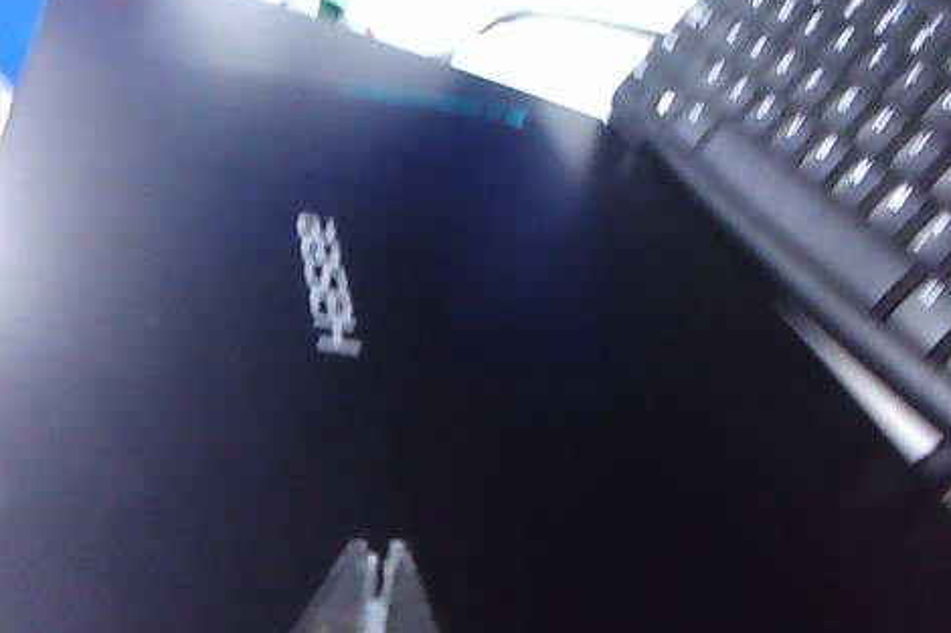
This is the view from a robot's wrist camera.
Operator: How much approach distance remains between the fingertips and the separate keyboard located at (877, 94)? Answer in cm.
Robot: 24.9
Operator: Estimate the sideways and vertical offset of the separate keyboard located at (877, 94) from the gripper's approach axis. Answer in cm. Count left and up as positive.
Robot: -15.6, -6.3
